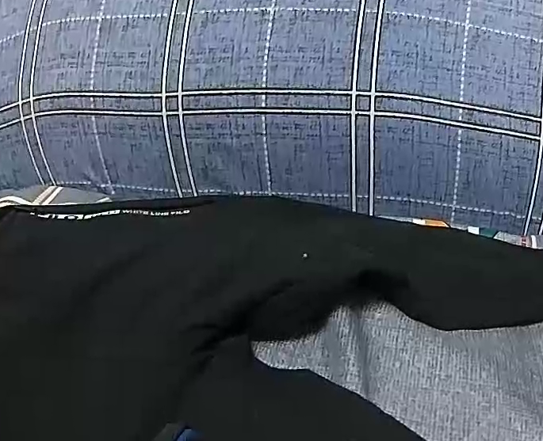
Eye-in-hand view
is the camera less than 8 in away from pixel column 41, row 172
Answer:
No
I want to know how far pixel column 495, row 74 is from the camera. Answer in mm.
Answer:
Around 355 mm
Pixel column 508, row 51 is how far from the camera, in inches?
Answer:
Around 13.8 in
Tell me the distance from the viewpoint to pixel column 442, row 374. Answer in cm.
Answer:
Around 21.1 cm
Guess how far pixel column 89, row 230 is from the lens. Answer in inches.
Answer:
Around 12.8 in
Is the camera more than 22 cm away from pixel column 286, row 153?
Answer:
Yes
